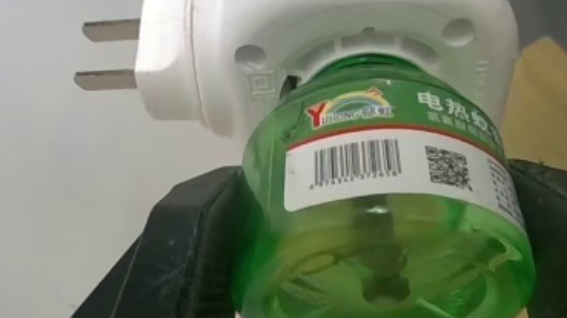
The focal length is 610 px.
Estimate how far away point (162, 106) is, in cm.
11.7
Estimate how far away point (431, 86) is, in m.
0.086
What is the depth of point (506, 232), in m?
0.075
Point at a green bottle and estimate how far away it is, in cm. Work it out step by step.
Position in the image: (389, 251)
Edge pixels: (252, 208), (518, 208)
Size in pixels = 518 − 252 = 266 px
Real size ≈ 3.5 cm
Distance from the camera = focal length × real size ÷ size in pixels = 610 × 3.5 ÷ 266 = 8.0 cm
